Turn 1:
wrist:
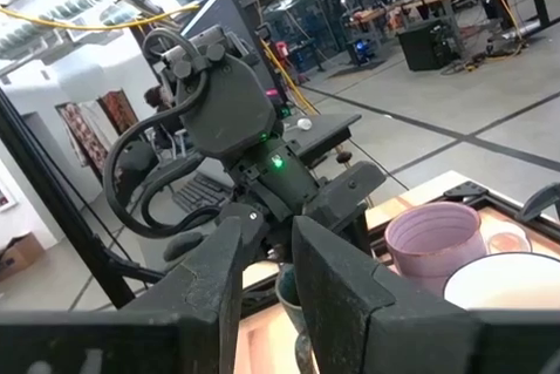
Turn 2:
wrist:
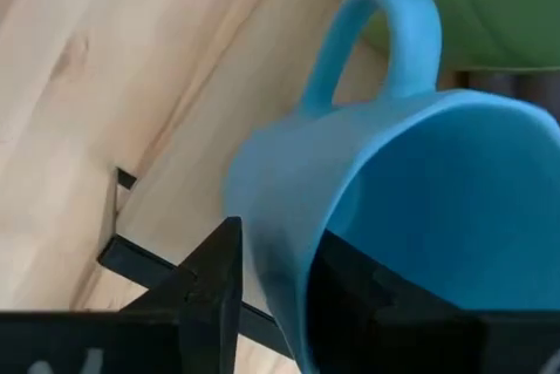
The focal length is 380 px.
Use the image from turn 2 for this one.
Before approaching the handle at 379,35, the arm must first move 0.06 metres right and 0.05 metres up.
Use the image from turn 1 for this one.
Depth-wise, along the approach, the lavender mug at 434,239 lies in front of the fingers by 0.24 metres.
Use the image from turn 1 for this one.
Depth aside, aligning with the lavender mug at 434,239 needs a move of 0.20 metres right and 0.15 metres down.
